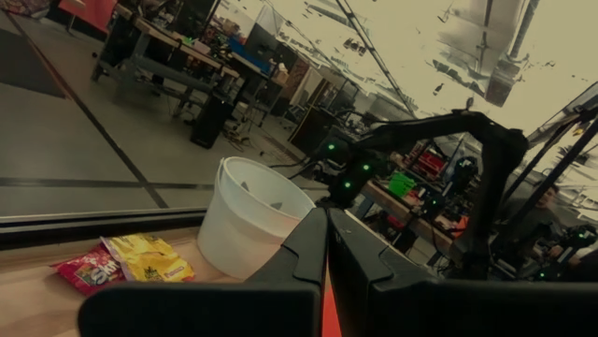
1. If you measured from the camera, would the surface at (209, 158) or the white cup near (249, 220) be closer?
white cup near (249, 220)
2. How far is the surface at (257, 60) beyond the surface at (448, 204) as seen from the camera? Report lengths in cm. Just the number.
267.7
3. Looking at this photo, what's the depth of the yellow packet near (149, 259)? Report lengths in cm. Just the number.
32.0
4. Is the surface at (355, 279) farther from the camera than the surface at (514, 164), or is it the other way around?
surface at (514, 164)
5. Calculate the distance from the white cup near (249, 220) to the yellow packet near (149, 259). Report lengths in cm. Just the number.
11.3
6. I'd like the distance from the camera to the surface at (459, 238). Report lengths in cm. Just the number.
68.6
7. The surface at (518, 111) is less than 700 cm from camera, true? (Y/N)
Y
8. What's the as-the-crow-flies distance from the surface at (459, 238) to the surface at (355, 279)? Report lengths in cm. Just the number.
71.9
